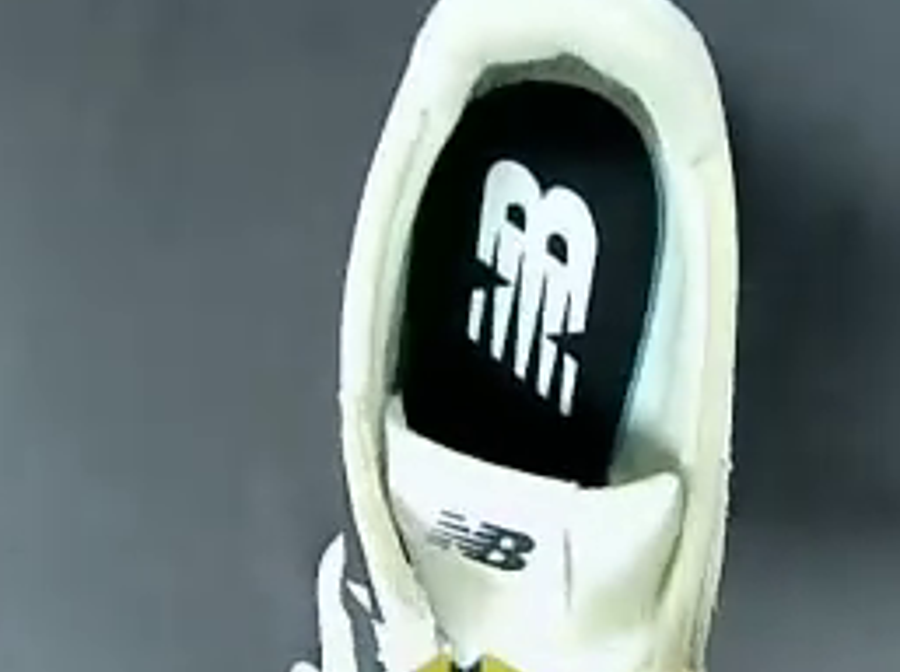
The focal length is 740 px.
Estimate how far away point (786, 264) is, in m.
0.205
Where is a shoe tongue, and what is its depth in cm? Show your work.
Position in the image: (530, 561)
Edges: (395, 521), (657, 588)
Apparent size = sqrt((657 - 395)**2 + (588 - 521)**2) = 270 px
Physical size ~ 4.9 cm
Depth = focal length * physical size / apparent size = 740 * 4.9 / 270 = 13.4 cm
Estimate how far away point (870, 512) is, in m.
0.217
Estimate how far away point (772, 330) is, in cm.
21.0
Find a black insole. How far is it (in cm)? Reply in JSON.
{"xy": [537, 211], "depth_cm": 17.2}
